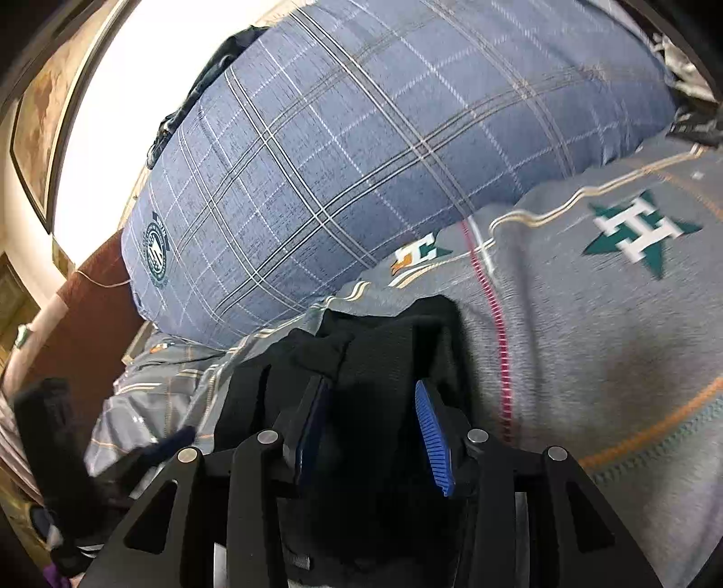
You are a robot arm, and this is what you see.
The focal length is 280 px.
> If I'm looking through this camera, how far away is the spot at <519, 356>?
13.7cm
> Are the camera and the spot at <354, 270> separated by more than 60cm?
No
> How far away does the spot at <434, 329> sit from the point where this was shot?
15.4cm
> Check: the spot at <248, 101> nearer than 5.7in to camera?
No
